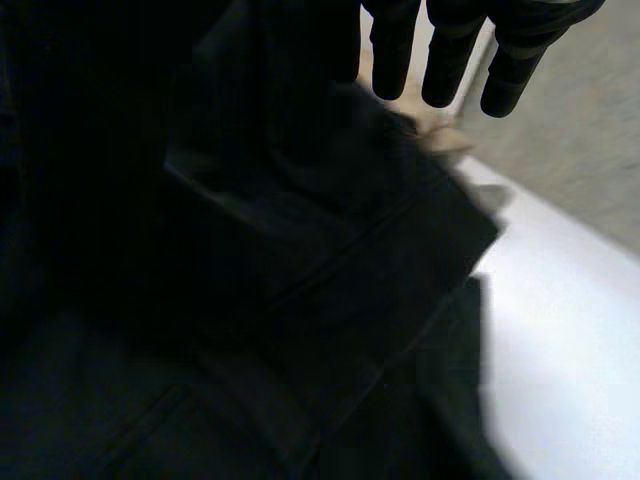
Report the depth value at point (523,188). [millimetres] Format: JSON Answer: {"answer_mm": 674}
How much deeper does point (553,252) sit in the image than point (599,370), in millimetres? Format: JSON Answer: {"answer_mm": 171}
Where along the depth axis is point (472,94), counting from the camera, in millimetres? Format: JSON Answer: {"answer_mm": 796}
Which is the closer of the two, point (529,162) or point (501,333)? Format: JSON Answer: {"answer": "point (501,333)"}
Guess how far point (475,166) is from the lens. [millimetres] Format: JSON Answer: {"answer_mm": 723}
Distance between point (475,166) and point (529,162) please
[millimetres] Format: JSON Answer: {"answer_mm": 90}
Please give distance of point (553,252) from point (599,370). [millimetres] Format: JSON Answer: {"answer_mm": 199}
